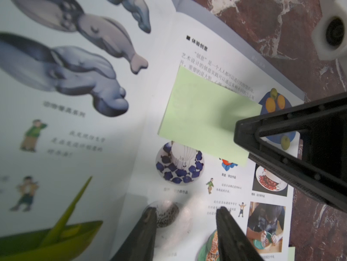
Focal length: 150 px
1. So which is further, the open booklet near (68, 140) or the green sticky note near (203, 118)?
The green sticky note
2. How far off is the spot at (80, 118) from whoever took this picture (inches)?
3.4 in
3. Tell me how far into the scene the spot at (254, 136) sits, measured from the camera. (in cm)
9.1 cm
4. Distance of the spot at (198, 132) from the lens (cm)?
11.4 cm
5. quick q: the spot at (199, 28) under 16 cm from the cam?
Yes
